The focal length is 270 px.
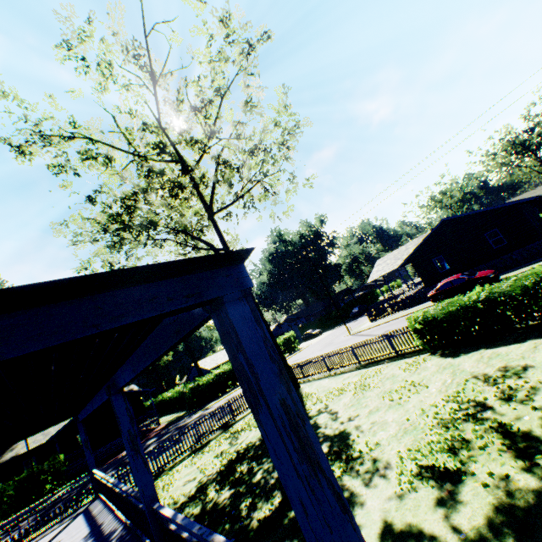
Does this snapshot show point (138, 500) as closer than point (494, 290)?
Yes

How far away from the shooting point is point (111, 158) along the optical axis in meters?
16.6

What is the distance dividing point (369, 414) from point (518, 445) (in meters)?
4.71

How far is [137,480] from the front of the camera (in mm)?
5016

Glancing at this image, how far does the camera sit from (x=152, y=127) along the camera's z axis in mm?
16531

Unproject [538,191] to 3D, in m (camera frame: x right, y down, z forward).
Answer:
(46.28, -13.71, 46.94)

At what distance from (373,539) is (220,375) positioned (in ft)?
108

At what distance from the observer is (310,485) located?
162 centimetres

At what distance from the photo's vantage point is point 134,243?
24062mm

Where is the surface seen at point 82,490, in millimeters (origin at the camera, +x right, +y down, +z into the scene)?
(-13385, 15611, 19250)

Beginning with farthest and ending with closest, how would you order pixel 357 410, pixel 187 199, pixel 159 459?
pixel 187 199 → pixel 159 459 → pixel 357 410

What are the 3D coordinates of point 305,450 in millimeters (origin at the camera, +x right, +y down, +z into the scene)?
(215, 1125, 1702)

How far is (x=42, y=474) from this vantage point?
75.1ft

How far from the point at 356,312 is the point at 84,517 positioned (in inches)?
1837

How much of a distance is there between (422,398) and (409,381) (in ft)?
6.07

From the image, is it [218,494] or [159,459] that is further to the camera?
[159,459]

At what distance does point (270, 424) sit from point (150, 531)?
6.26 meters

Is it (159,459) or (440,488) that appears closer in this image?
(440,488)

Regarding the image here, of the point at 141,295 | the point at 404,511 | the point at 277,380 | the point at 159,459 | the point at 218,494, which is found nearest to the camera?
the point at 141,295

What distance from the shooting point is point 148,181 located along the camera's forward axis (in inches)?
696

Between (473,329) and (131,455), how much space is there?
480 inches

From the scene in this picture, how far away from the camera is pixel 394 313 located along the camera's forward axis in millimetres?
30984

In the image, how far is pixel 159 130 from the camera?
15.7 m
